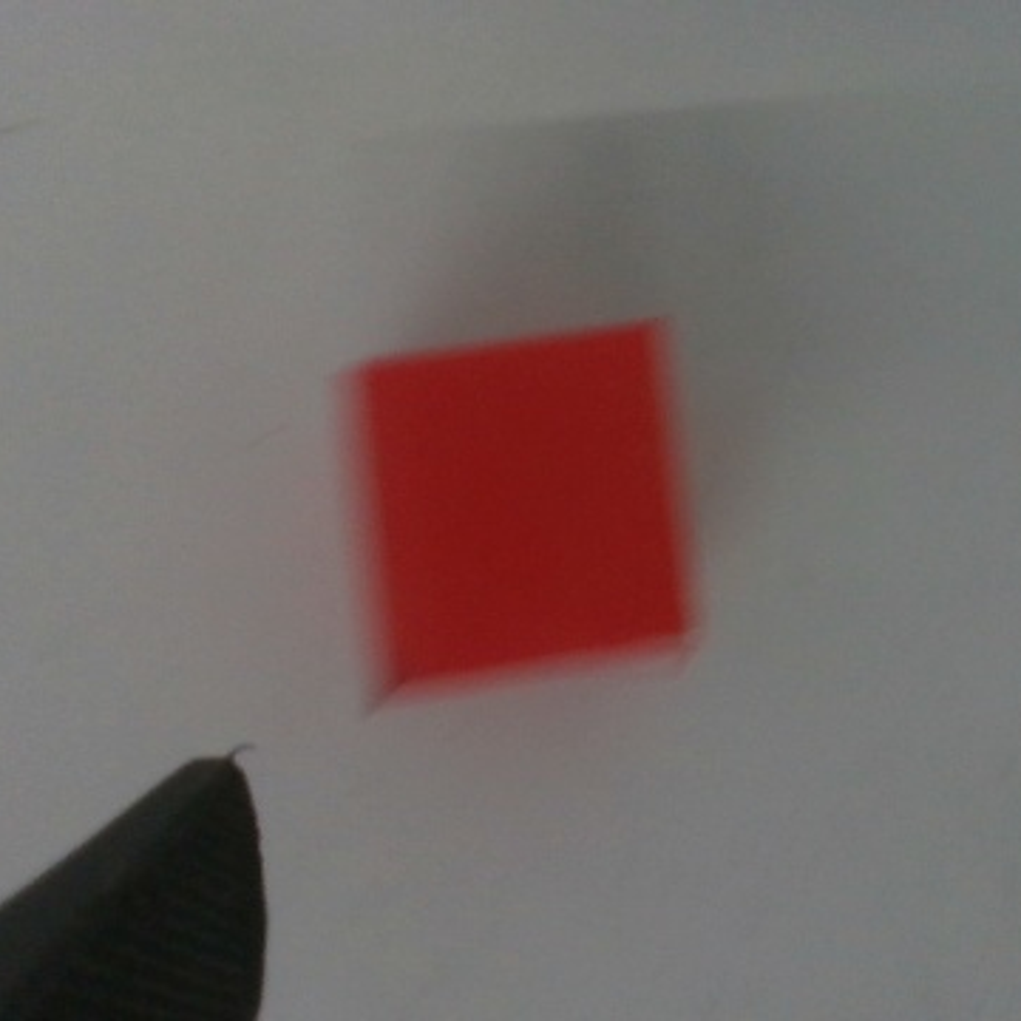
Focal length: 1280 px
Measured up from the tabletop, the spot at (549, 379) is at 1.9 inches.
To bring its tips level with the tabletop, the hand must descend 5.0 inches.
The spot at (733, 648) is 0.0 inches above the tabletop.
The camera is 9.7 inches above the tabletop.
